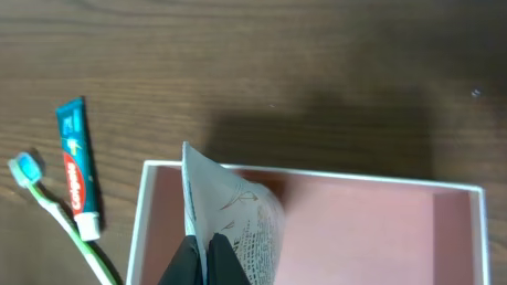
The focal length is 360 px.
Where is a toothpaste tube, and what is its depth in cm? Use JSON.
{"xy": [71, 112], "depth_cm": 37.7}
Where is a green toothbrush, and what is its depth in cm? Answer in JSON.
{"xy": [24, 168], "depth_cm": 38.2}
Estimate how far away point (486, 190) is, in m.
0.25
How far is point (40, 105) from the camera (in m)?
0.41
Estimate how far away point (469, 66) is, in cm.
26.6
